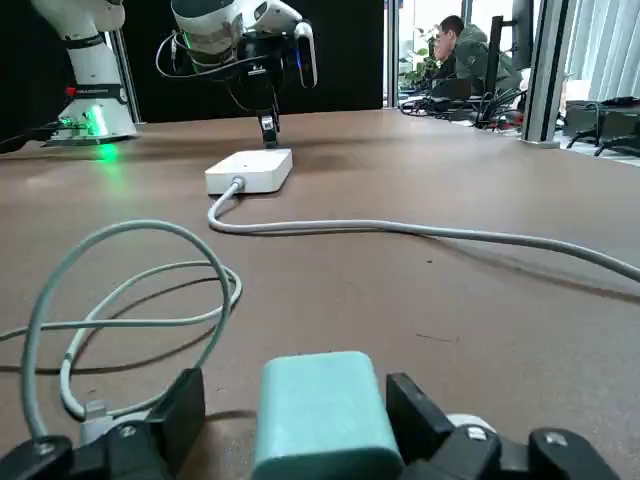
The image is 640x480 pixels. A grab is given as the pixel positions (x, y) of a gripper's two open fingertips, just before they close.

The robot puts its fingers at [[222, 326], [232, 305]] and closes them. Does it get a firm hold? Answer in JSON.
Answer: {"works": false, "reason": "finger_hits_object"}

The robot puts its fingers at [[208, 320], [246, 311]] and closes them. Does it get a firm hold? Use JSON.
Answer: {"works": true}

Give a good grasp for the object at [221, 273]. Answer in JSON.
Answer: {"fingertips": [[200, 316], [253, 305]]}

